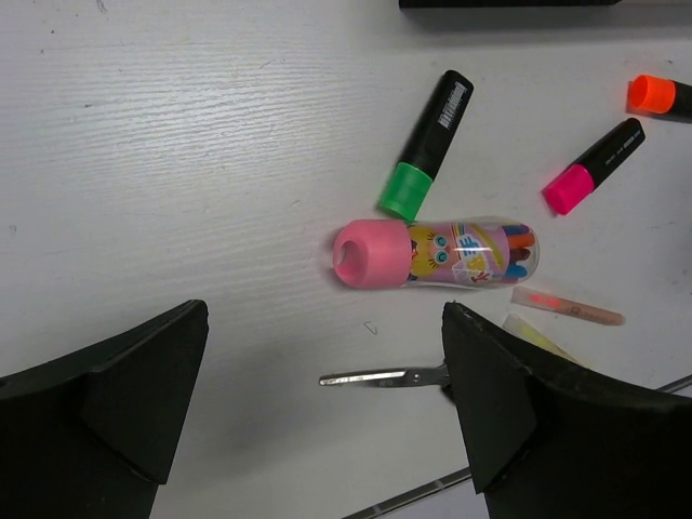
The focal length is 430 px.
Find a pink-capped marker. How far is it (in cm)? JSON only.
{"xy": [601, 159], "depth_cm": 32.6}
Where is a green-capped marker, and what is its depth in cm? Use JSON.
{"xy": [426, 148], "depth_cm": 27.5}
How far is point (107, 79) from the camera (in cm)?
22.3
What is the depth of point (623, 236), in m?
0.363
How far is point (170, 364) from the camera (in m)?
0.119
